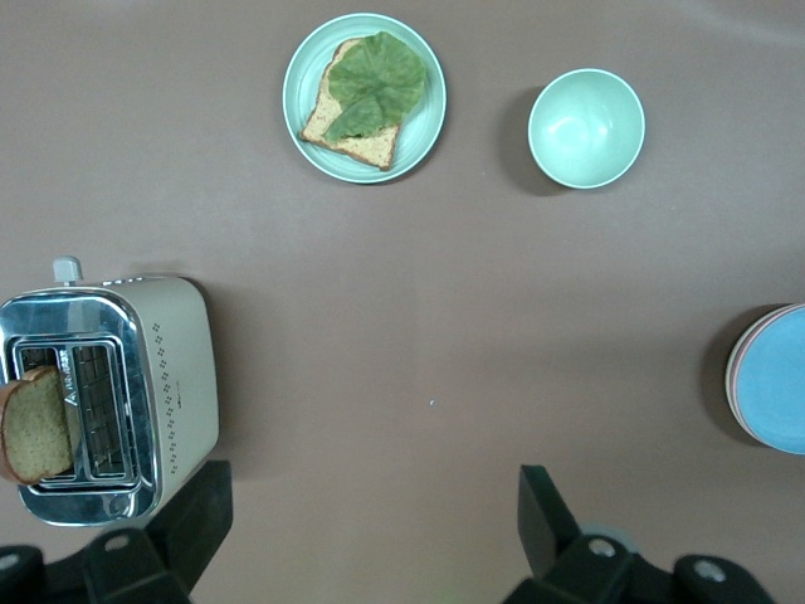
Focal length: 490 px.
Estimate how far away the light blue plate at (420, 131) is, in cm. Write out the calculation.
Physical span ≈ 20.0 cm
Opposite edges: (283, 98), (445, 98)
Apparent span = 445 − 283 = 162 px
Distance from the camera = focal length × physical span / apparent span = 490 × 20.0 / 162 = 60.5 cm
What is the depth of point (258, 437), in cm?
67.5
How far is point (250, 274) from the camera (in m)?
0.646
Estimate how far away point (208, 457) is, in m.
0.678
